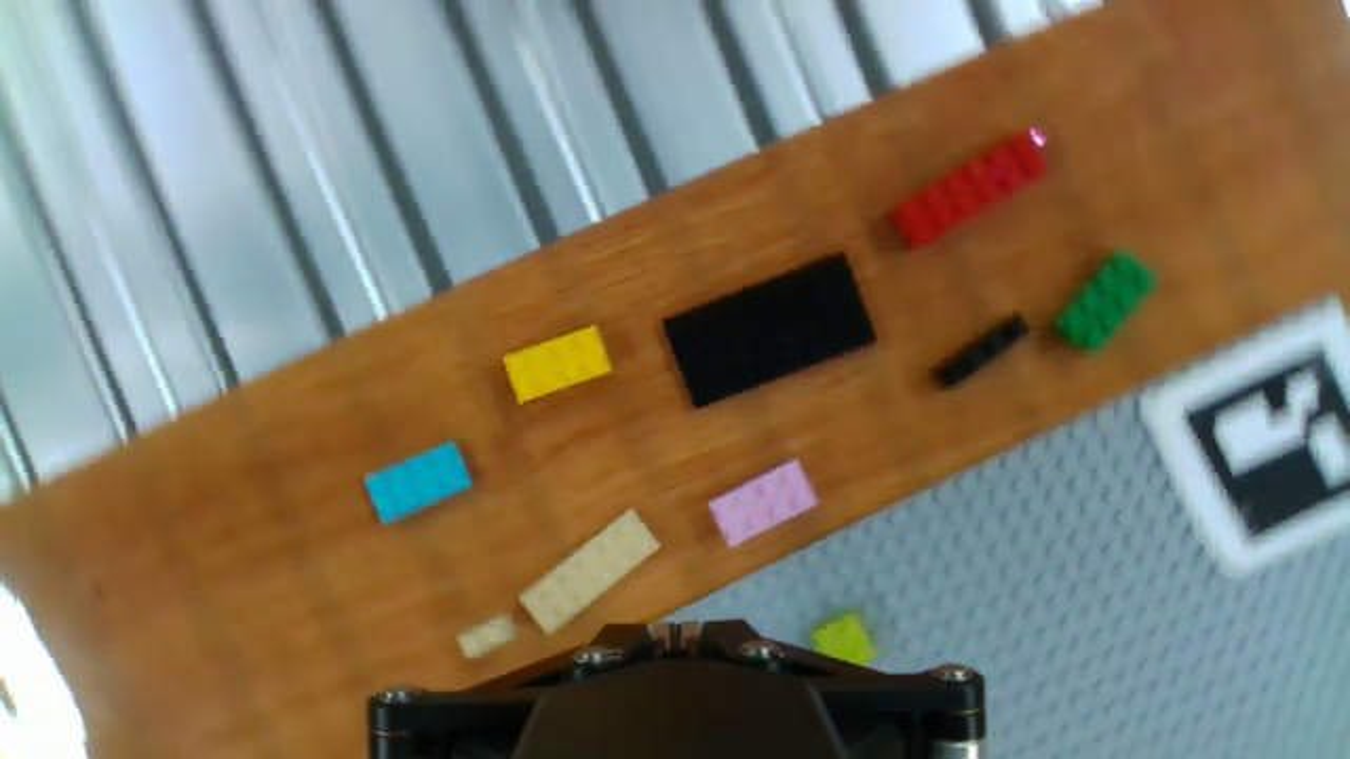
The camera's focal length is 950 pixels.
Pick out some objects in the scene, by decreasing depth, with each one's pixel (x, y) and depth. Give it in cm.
1. yellow lego brick: [498, 631]; 31.7 cm
2. blue lego brick: [408, 488]; 31.4 cm
3. yellow lego brick: [627, 542]; 31.2 cm
4. pink lego brick: [756, 507]; 31.0 cm
5. yellow lego brick: [576, 357]; 30.7 cm
6. black lego brick: [815, 313]; 30.7 cm
7. green lego brick: [846, 637]; 30.6 cm
8. gray lego baseplate: [1066, 568]; 30.3 cm
9. black lego brick: [1000, 338]; 30.2 cm
10. red lego brick: [1013, 165]; 30.1 cm
11. green lego brick: [1125, 283]; 30.0 cm
12. black white fiducial marker: [1254, 437]; 30.0 cm

